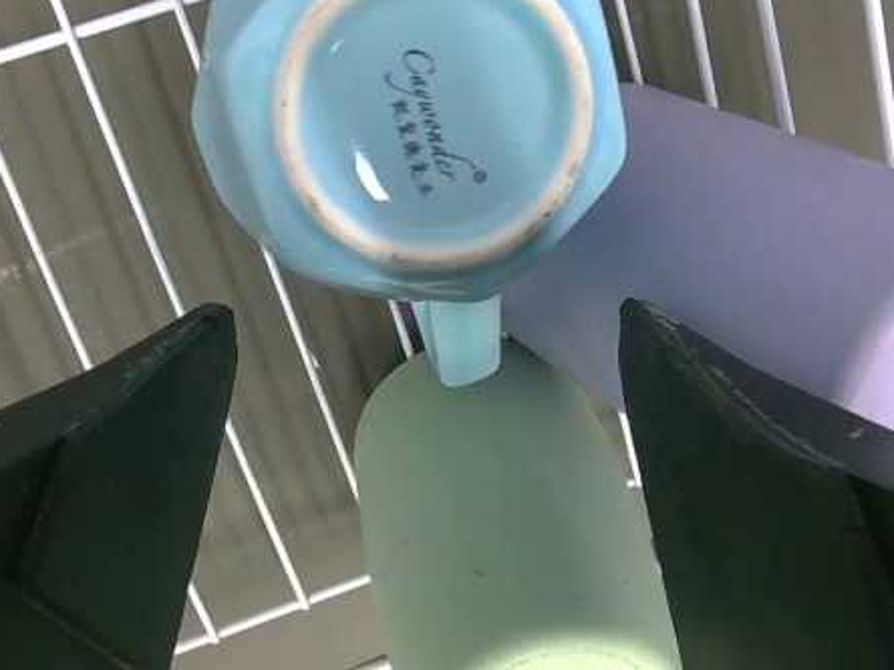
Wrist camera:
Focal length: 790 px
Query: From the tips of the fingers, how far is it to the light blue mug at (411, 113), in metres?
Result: 0.049 metres
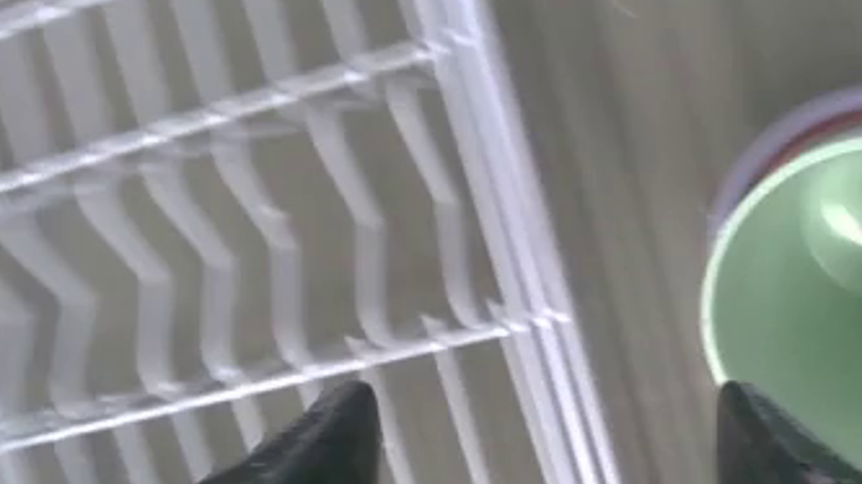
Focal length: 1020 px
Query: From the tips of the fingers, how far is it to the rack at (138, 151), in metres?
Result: 0.334 metres
